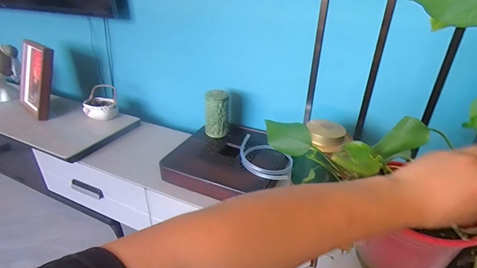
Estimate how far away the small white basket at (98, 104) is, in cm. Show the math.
Endpoints: (82, 108), (118, 108)
Physical span ≈ 15.8 cm
Apparent span = 118 − 82 = 36 px
Focal length ≈ 280 px
Depth = focal length × physical span / apparent span = 280 × 15.8 / 36 = 122.9 cm
